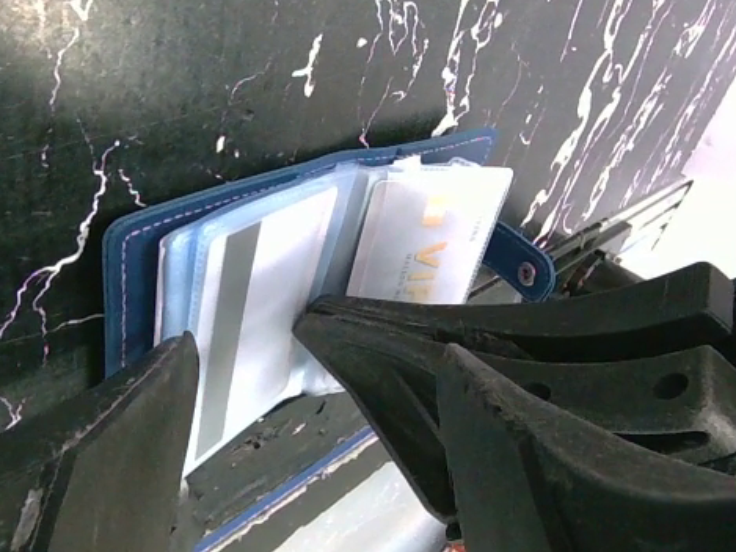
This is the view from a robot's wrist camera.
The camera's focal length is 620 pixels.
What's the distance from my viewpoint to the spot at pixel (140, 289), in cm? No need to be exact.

14

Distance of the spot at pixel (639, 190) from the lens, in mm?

553

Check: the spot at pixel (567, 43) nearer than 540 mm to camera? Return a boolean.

True

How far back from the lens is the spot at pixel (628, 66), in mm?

349

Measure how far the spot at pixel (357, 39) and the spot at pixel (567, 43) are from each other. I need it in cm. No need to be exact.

14

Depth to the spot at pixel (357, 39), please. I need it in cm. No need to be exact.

16

